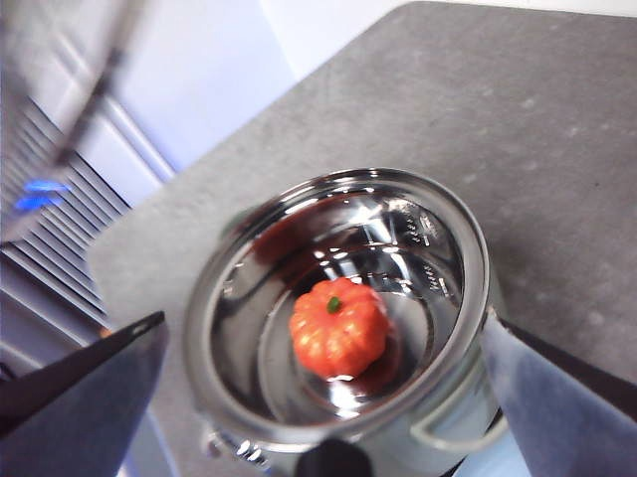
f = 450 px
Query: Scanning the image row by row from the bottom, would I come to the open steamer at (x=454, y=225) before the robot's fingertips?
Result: no
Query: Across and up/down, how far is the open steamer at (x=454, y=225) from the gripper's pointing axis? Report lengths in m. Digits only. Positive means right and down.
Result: [0.096, 0.040]
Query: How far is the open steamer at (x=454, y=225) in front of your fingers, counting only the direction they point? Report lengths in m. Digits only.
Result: 0.200
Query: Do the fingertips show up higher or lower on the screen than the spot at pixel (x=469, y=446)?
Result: higher
